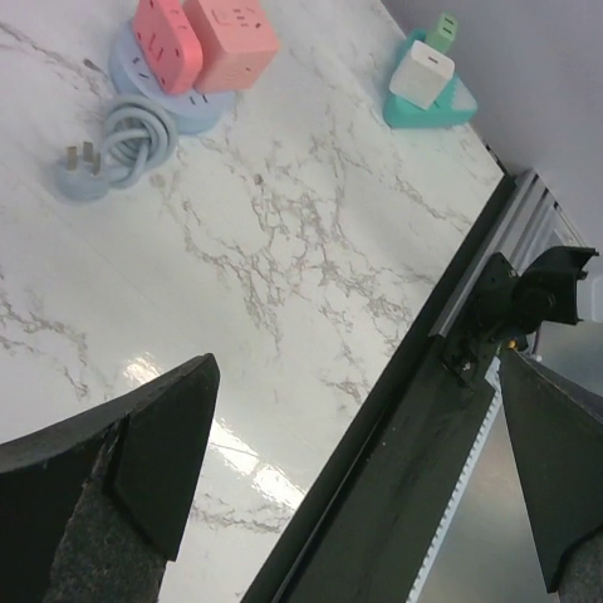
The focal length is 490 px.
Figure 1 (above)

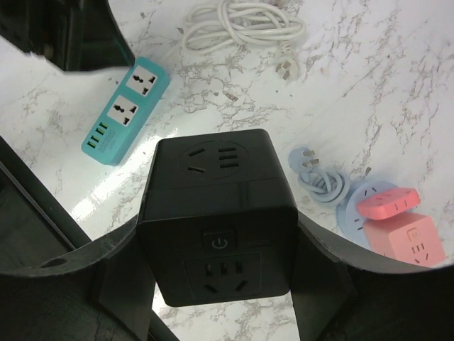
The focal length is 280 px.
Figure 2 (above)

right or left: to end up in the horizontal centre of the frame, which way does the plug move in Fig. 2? Left.
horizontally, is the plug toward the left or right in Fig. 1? Left.
